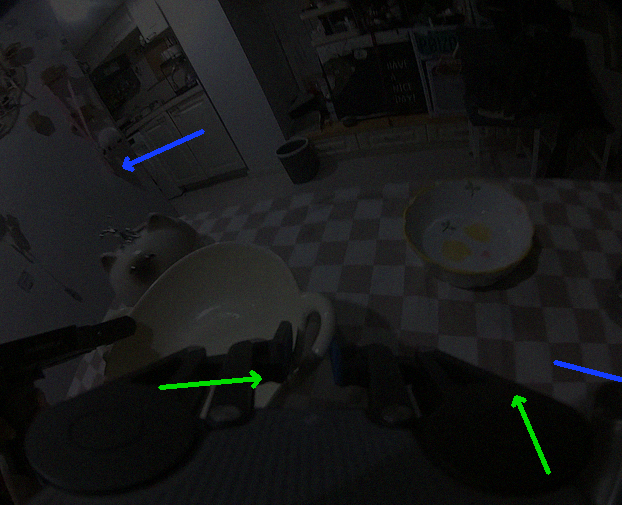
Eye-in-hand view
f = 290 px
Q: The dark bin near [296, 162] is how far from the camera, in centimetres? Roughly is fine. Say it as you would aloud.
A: one hundred eighty-seven centimetres
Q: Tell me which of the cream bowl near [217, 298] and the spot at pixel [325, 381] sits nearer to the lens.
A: the cream bowl near [217, 298]
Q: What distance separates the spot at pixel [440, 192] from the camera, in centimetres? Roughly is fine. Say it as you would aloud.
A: thirty-three centimetres
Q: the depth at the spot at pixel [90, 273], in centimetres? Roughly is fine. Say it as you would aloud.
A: eighty-one centimetres
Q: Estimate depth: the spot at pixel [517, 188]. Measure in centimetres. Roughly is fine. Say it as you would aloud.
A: thirty-three centimetres
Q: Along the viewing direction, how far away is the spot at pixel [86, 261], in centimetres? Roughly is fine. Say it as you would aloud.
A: seventy-nine centimetres
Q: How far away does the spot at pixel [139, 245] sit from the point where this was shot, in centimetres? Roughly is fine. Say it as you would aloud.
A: thirty-eight centimetres
